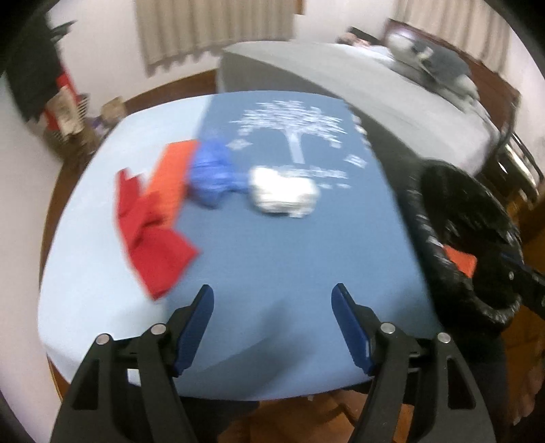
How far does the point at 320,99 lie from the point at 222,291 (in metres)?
0.468

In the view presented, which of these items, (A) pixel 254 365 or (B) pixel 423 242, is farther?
(B) pixel 423 242

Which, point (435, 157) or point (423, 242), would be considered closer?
point (423, 242)

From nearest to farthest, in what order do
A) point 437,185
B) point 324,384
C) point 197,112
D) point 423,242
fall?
point 324,384, point 423,242, point 437,185, point 197,112

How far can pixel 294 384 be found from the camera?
0.507 feet

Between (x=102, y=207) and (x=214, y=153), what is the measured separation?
0.212 metres

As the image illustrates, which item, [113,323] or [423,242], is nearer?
[113,323]

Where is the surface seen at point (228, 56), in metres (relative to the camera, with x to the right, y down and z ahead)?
(-0.330, -1.300, 1.111)

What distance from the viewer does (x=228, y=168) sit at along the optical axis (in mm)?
243

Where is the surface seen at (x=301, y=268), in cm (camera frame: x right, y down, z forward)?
(3.0, 3.8, 21.3)

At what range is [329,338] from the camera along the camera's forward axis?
0.177 metres

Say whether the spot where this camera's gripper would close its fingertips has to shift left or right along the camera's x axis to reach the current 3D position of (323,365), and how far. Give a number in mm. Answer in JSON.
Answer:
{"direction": "right", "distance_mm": 48}

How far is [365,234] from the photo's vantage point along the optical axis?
23.6 cm

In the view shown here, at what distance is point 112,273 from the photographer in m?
0.199

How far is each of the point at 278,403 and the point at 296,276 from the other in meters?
0.567

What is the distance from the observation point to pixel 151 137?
338 mm

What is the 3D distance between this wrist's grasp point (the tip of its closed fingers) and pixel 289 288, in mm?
77

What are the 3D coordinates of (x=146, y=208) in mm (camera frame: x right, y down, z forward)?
(-153, -28, 219)

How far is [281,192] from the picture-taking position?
0.221m

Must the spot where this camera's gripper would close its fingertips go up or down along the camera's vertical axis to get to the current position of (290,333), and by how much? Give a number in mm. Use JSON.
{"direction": "down", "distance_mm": 60}

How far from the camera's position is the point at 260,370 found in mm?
161

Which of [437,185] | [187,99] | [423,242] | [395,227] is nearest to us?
[423,242]

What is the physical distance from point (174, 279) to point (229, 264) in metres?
0.060

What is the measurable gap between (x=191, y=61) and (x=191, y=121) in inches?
73.80

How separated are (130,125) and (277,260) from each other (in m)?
0.486

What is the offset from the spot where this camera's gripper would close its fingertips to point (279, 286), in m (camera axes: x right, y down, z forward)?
(0.007, 0.019, 0.073)

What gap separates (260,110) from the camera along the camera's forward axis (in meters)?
0.374
